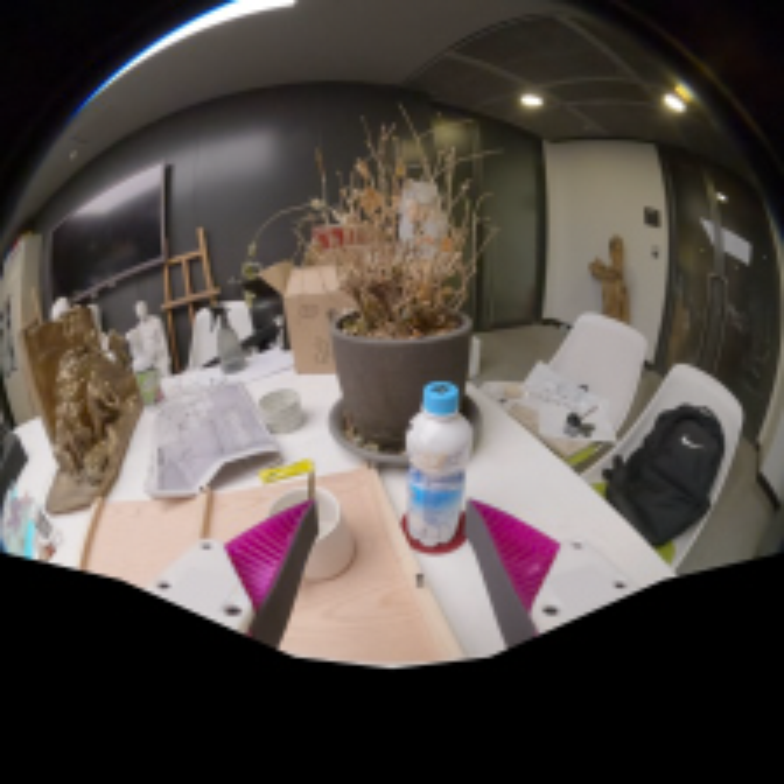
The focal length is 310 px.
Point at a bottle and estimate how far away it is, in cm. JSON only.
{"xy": [439, 442], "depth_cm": 27.0}
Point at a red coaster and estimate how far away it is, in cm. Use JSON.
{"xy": [442, 551], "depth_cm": 33.3}
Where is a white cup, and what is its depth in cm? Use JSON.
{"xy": [330, 554], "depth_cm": 28.3}
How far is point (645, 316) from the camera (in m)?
2.322
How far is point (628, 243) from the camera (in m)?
2.231
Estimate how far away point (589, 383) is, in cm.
112.2
